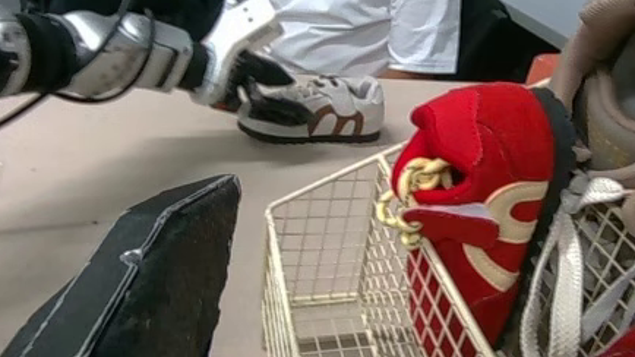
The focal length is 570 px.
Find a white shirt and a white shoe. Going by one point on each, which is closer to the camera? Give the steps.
White shirt: pixel (369, 5), depth ≈ 96.8 cm
White shoe: pixel (347, 107), depth ≈ 58.6 cm
Comparison: 58.6 < 96.8
Closer: white shoe
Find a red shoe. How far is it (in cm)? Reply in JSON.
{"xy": [504, 139], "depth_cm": 23.3}
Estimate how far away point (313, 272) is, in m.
0.424
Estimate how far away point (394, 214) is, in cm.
28.8
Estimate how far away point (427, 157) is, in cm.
26.1
